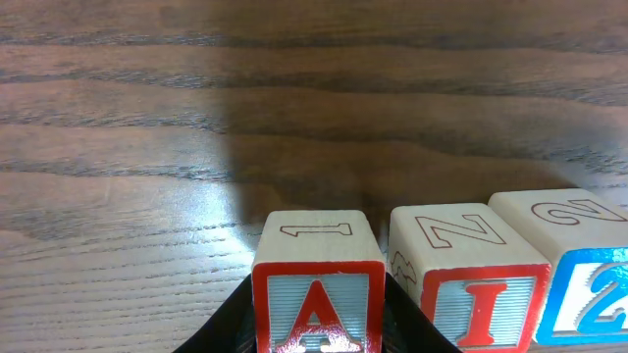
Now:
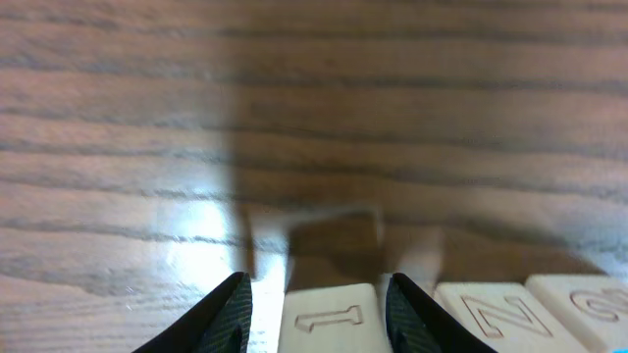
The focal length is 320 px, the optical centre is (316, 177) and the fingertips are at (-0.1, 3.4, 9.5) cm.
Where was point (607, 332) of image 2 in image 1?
[564, 236]
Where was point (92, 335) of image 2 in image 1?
[43, 282]
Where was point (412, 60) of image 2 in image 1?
out of view
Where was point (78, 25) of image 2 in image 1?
out of view
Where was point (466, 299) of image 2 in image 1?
[420, 219]
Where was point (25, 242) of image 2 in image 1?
out of view
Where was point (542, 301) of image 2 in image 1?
[501, 215]
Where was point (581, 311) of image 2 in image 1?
[541, 219]
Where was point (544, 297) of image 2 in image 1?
[504, 211]
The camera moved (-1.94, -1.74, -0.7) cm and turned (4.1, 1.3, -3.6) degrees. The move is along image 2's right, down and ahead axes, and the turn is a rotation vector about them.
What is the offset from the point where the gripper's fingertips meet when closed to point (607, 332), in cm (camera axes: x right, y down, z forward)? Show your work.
Match in image 1: (564, 236)
Lens distortion: small
With the camera's turn undone = (564, 236) rotated by (-4.1, -1.3, 3.6) degrees = (552, 274)
Parallax in y = 274 − 332 = -58 px
Pixels from centre = 274 − 177 = 97 px
Depth = (focal length × move down − pixels from centre × move ahead) ÷ parallax = (320 × (-1.74) − 97 × (-0.7)) ÷ (-58) = (-556.8 − (-67.9)) ÷ (-58) = -488.9 ÷ (-58) = 8.4 cm
Right of the camera ≈ 7.8 cm
Down from the camera ≈ 4.2 cm
Offset = (right, down, depth) − fingertips = (7.8, 4.2, 8.4) − (-0.1, 3.4, 9.5) = (7.9, 0.8, -1.1) cm
Between the fingers? no
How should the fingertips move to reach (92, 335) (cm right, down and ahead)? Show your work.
Match in image 1: (43, 282)
Lens distortion: small
With the camera's turn undone = (43, 282) rotated by (-4.1, -1.3, 3.6) degrees = (16, 292)
Parallax in x = 16 − 92 = -76 px
Pixels from centre = 16 − 316 = -300 px
Depth = (focal length × move right − pixels from centre × move ahead) ÷ parallax = (320 × (-1.94) − (-300) × (-0.7)) ÷ (-76) = (-620.8 − 210) ÷ (-76) = -830.8 ÷ (-76) = 10.9 cm
Right of the camera = (x − centre x) × depth ÷ focal length = (92 − 316) × 10.9 ÷ 320 = -7.6 cm
Down from the camera = (y − centre y) × depth ÷ focal length = (335 − 177) × 10.9 ÷ 320 = 5.4 cm
Offset = (right, down, depth) − fingertips = (-7.6, 5.4, 10.9) − (-0.1, 3.4, 9.5) = (-7.5, 2.0, 1.4) cm
Between the fingers? no
